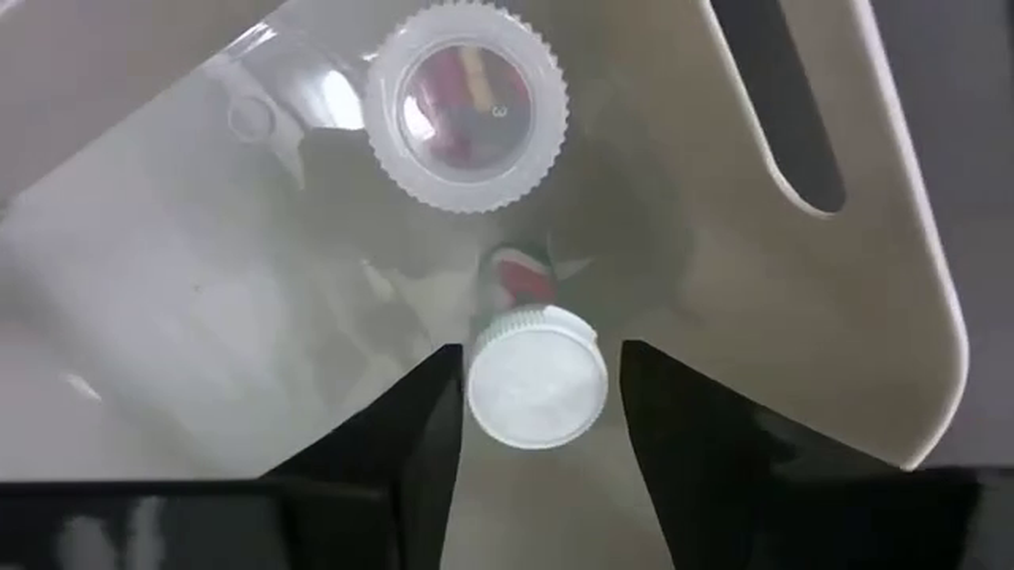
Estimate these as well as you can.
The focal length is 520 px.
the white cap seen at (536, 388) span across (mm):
25
